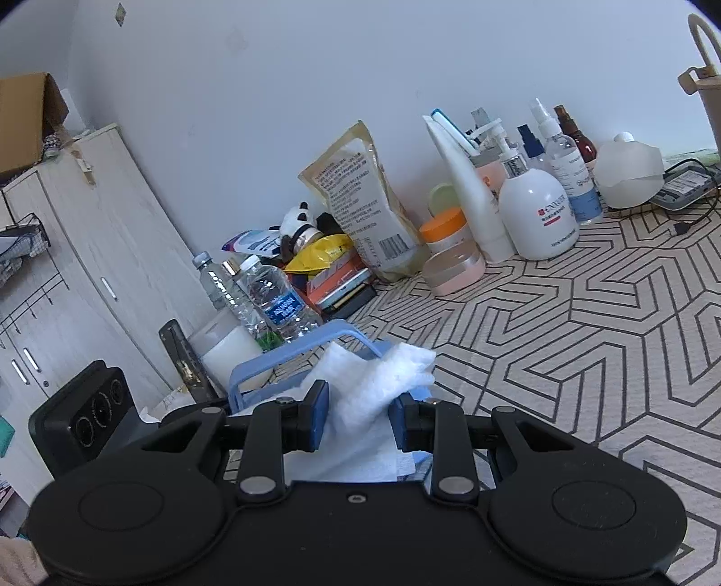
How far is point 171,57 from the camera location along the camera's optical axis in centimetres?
60.9

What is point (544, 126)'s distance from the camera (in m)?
0.269

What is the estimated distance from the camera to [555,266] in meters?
0.280

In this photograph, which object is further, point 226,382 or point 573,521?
point 226,382

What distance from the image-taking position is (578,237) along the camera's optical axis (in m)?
0.283

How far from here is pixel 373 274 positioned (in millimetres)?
533

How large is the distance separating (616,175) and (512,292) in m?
0.167

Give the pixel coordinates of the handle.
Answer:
[288, 355]

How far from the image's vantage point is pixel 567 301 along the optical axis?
0.230m

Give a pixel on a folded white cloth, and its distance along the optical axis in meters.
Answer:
(365,400), 0.127 meters

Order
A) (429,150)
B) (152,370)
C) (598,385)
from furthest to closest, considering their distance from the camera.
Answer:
1. (152,370)
2. (429,150)
3. (598,385)

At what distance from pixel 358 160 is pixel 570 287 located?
0.316m

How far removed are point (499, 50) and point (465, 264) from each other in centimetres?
30.9

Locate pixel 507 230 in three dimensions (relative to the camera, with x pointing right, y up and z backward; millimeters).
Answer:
(160, 89, -328)

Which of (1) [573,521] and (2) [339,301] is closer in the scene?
(1) [573,521]

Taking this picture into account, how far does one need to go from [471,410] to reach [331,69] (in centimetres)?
56.3

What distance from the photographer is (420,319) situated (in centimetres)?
36.5

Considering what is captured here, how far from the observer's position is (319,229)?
638 mm

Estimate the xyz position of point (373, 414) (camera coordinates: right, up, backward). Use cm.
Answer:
(0.6, -3.9, -12.8)
